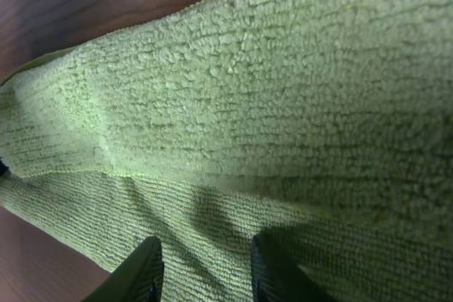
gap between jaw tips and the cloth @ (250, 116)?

Close to 2.0 inches.

